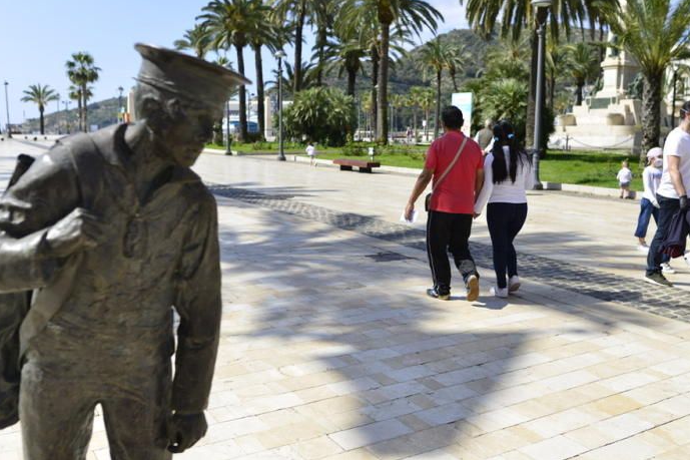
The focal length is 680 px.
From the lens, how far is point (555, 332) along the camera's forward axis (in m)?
5.55

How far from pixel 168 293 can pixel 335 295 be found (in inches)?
189

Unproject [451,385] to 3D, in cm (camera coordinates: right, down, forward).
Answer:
(69, 101, 439)

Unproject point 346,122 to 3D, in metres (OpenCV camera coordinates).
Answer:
(0.10, -6.69, 43.18)

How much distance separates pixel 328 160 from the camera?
29.4 metres

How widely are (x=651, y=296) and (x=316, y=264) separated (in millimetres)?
3803

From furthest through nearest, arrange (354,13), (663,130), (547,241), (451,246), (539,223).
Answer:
(663,130)
(354,13)
(539,223)
(547,241)
(451,246)

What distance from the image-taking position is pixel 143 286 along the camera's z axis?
1.89 meters

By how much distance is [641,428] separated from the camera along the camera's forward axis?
3.72 metres

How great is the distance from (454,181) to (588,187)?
1311 centimetres

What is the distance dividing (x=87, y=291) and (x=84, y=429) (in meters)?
0.47

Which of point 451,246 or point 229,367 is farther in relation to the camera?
point 451,246

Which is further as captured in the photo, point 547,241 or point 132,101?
point 547,241

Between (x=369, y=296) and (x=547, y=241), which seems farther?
(x=547, y=241)

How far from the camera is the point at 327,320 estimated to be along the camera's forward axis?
231 inches

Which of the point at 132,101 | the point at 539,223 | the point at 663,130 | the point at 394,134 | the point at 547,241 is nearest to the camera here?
the point at 132,101

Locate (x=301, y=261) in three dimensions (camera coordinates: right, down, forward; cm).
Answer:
(-52, 39, 851)

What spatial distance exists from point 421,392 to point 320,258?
4578mm

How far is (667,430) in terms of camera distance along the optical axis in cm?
370

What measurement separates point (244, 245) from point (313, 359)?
4.89 metres

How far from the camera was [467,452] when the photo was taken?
3470 mm

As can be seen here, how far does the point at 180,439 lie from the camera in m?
2.11

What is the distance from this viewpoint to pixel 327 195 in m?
16.4
